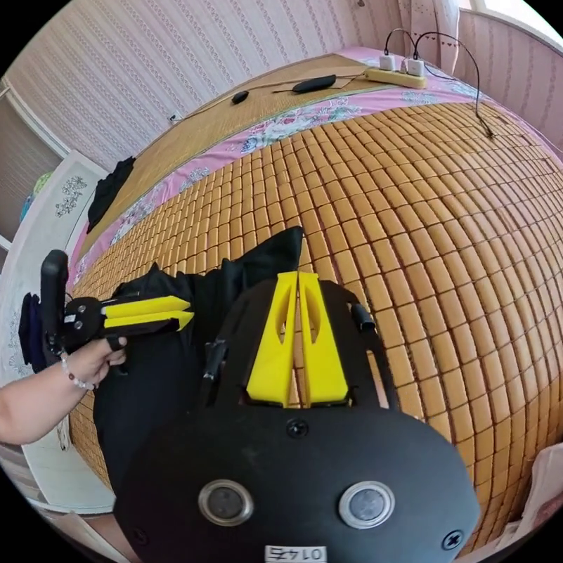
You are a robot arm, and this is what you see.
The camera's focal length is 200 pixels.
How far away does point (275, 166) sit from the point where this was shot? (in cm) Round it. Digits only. 35
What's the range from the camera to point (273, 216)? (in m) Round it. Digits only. 0.30
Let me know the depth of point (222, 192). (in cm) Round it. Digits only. 39
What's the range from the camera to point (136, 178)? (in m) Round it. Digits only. 0.85
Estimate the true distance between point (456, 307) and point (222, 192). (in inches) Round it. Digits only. 18
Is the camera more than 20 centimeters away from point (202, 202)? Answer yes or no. yes
